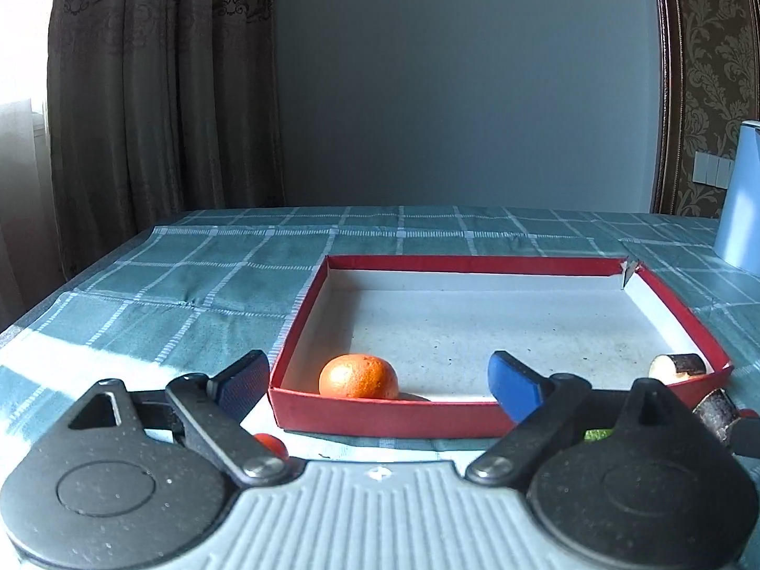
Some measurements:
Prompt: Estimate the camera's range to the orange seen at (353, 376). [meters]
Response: approximately 0.200 meters

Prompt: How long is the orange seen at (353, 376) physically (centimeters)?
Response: approximately 4.2 centimeters

